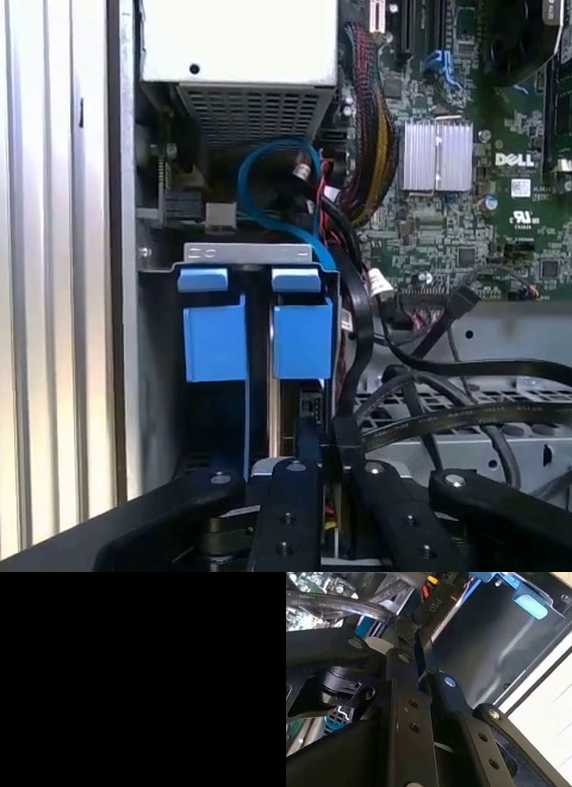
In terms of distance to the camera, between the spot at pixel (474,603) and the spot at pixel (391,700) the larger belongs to the spot at pixel (474,603).
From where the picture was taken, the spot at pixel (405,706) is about 8.9cm away.
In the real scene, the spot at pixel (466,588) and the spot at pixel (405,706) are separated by 8.7cm, point to point.
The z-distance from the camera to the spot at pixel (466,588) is 15.6cm.
